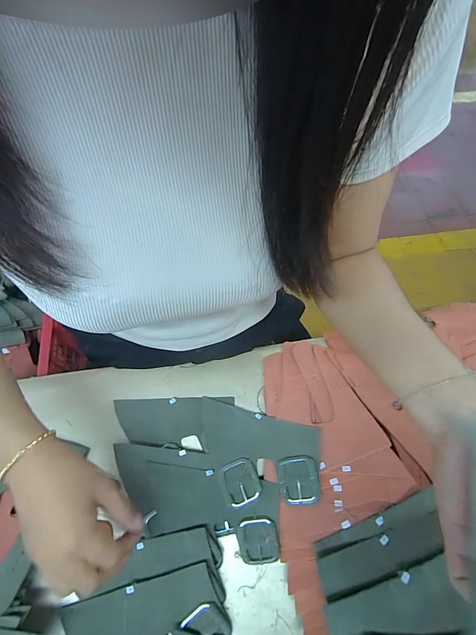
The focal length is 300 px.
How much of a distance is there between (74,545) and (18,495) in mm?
61

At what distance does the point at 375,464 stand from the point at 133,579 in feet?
0.938

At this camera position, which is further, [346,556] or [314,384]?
[314,384]

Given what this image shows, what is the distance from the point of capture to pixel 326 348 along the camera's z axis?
1.422 feet

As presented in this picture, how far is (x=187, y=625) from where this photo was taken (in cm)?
29.9

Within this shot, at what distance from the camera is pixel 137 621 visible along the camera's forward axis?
30.2cm

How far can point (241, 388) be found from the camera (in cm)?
41.9

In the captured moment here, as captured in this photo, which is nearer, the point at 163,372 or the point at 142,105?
the point at 142,105

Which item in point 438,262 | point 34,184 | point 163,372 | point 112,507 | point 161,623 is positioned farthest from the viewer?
point 438,262

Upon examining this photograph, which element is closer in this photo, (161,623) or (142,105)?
(142,105)

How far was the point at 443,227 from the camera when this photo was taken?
1524 millimetres

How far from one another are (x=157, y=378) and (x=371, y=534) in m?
0.305

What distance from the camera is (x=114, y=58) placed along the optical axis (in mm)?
141

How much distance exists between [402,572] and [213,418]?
0.779ft

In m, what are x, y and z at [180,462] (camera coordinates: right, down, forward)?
(-0.070, 0.177, 0.368)

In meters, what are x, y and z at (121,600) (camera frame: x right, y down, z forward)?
(-0.122, 0.295, 0.312)

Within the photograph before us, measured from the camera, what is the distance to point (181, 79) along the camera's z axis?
151 mm

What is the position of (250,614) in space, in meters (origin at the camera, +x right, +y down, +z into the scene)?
(0.013, 0.315, 0.318)

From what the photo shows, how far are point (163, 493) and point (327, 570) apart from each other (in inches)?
7.45

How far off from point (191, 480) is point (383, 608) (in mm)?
216

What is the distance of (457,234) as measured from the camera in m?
1.487

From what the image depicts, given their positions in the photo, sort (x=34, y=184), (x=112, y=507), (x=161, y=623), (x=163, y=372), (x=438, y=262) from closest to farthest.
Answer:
(x=34, y=184) < (x=112, y=507) < (x=161, y=623) < (x=163, y=372) < (x=438, y=262)

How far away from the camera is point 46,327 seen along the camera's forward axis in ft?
2.065
